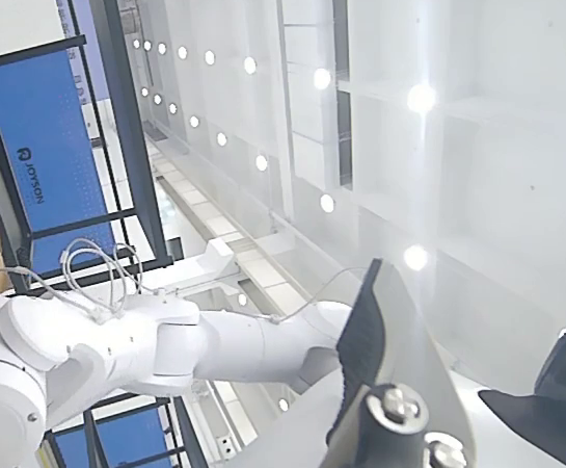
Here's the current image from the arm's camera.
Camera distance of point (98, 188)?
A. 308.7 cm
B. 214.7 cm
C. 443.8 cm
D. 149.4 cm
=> A
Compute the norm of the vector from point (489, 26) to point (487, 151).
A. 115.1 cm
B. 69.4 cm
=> A
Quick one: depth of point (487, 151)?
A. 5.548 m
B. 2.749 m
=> A
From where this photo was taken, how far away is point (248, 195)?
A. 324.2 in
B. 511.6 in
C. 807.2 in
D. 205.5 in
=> A
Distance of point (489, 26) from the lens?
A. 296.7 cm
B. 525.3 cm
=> B
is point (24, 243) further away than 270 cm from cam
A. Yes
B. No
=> B
